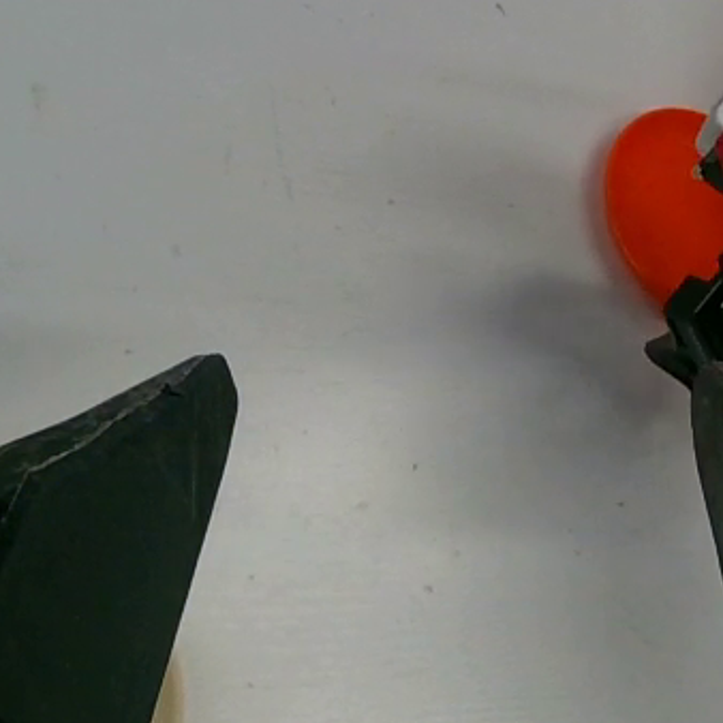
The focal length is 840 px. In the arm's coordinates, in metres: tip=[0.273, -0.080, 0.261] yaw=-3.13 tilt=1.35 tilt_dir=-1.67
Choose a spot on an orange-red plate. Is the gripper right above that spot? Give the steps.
Orange-red plate: at (651, 202)
Going straight down, the gripper lands at: (213, 549)
Error right in the image ≈ 0.227 m
Error up in the image ≈ 0.218 m
Image right, in the arm's axes = (cos(yaw), sin(yaw)) = (cos(-3.13), sin(-3.13)) = (-1.000, -0.012)
Image up, in the arm's axes = (-sin(yaw), cos(yaw)) = (0.012, -1.000)
Move = error right × image right + error up × image up = 0.227 × (-1.000, -0.012) + 0.218 × (0.012, -1.000) = (-0.224, -0.221) m
Goal = tip + move = (0.273, -0.080) + (-0.224, -0.221) = (0.049, -0.301) m
Length of the move = √((-0.224)² + (-0.221)²) = 0.315 m
Lined up (within 0.02 m)? 0.315 ≥ 0.02, so no
